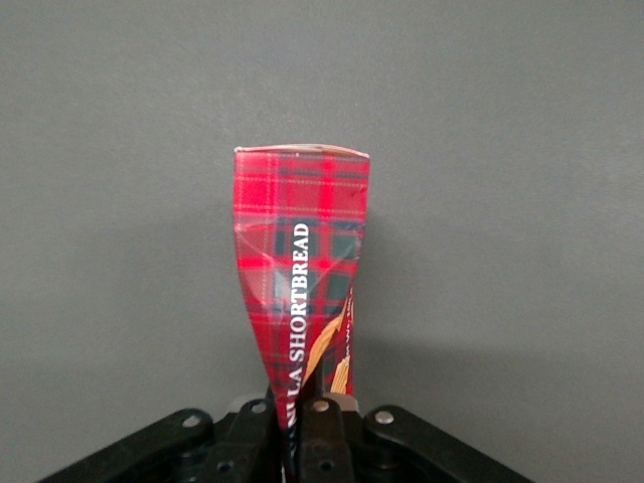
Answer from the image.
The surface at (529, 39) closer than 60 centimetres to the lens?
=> yes
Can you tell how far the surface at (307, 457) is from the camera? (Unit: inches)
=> 3.4 inches from the camera.
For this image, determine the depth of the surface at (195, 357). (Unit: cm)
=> Roughly 25.6 centimetres.
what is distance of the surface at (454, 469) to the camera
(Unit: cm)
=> Roughly 8.7 centimetres from the viewpoint.
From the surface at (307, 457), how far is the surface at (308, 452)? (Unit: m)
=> About 0.002 metres.
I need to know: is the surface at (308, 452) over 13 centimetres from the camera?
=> no
